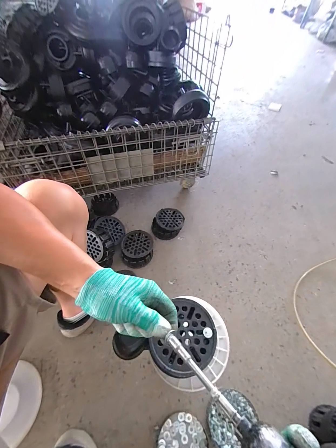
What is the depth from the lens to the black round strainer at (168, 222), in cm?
91.3
